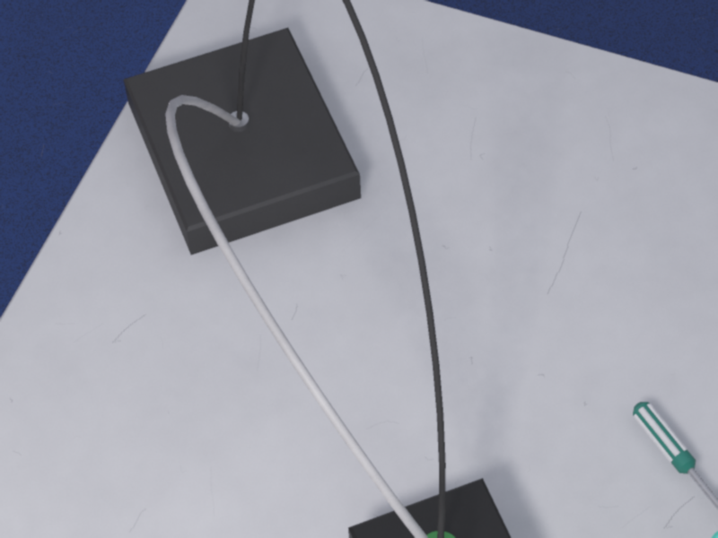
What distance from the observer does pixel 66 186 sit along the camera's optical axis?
6.664ft

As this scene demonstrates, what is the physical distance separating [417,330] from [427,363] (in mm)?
24

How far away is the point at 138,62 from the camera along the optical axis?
2.12 m

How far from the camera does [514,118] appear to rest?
1.23 meters

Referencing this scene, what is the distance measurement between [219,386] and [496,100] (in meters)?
0.27

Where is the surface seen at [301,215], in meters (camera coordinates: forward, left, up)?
(1.184, 0.036, 0.033)

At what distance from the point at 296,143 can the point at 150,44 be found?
3.243 feet

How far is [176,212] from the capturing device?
1.17 meters

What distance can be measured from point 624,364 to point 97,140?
105.8cm

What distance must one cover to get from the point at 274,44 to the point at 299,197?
120 millimetres

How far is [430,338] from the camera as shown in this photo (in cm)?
97.3

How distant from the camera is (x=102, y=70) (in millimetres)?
2118

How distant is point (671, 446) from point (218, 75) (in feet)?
1.24

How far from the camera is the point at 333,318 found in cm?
114.7

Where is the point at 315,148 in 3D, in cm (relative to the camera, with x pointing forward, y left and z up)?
(118.2, 2.7, 7.5)

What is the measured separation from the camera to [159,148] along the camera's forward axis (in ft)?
3.89

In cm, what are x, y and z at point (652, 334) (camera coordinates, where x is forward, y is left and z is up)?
(113.5, -17.6, -3.9)

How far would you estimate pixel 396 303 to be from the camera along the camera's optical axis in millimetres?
1152
